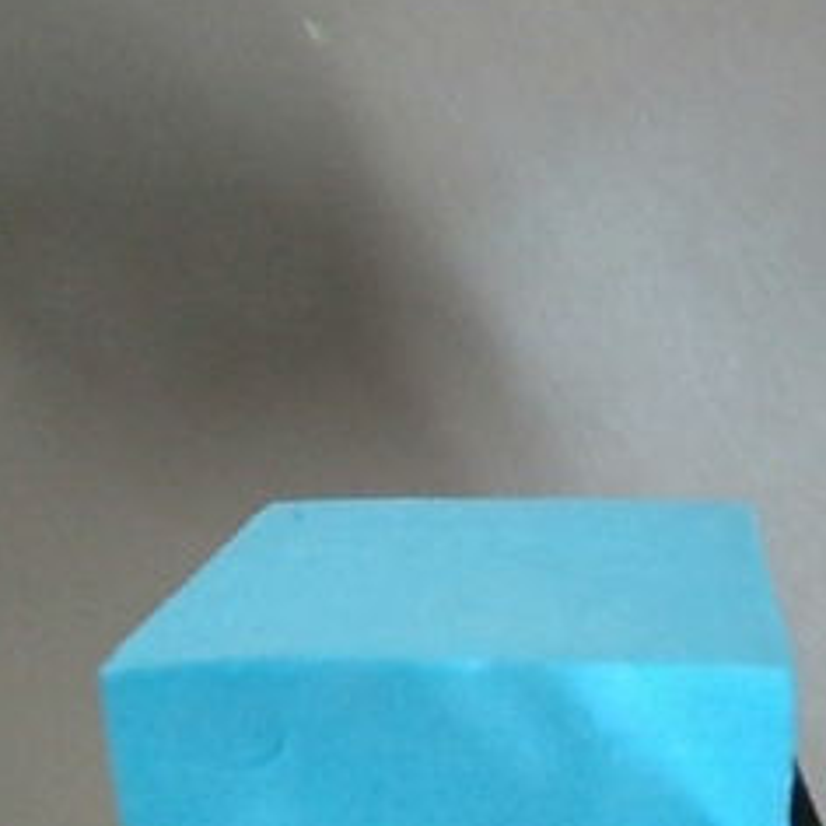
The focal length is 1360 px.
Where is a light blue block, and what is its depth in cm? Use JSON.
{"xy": [453, 754], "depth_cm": 11.1}
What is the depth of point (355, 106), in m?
0.312
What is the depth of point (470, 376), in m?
0.317
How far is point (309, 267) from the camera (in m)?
0.313
